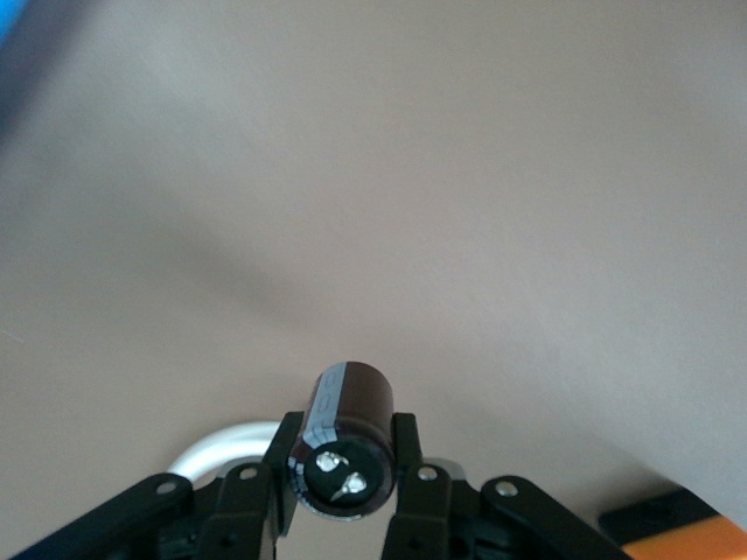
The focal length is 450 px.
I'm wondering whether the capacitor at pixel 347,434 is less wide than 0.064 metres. Yes.
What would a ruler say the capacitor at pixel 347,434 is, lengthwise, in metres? Approx. 0.049 metres.
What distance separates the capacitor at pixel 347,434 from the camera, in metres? Approx. 0.118 metres.
